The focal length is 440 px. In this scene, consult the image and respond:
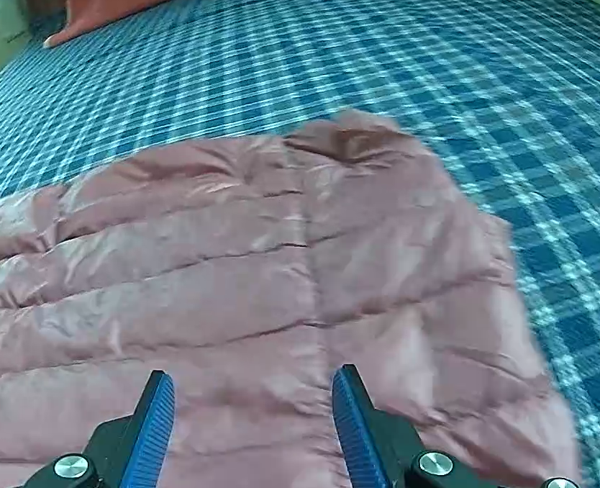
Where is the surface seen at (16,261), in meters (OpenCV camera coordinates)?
(-0.216, 0.011, 0.286)

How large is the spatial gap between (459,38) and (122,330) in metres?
0.476

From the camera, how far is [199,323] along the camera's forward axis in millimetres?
209

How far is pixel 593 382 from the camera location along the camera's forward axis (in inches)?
6.43

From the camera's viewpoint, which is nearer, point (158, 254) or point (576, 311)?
point (576, 311)

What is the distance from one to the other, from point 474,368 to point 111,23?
55.76 inches

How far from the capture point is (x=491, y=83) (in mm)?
369

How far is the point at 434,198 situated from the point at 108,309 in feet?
0.641

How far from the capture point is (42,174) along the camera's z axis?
0.440 m

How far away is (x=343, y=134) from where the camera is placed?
0.987ft

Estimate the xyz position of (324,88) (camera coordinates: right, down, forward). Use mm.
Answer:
(26, -154, 418)

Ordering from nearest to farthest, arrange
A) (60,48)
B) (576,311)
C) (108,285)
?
(576,311) → (108,285) → (60,48)

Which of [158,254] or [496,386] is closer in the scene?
[496,386]

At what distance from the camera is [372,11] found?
0.587 m

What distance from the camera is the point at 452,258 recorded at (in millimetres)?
204

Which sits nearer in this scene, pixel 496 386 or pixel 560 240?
pixel 496 386

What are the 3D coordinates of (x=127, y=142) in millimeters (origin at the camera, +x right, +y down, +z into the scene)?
(-179, -110, 432)

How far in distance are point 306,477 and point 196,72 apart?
1.710ft

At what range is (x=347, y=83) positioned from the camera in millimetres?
416

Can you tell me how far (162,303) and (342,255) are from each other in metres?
0.099

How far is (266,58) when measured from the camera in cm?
51.7

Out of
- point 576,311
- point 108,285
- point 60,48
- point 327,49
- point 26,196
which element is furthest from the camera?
point 60,48

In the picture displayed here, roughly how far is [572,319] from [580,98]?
0.818 feet
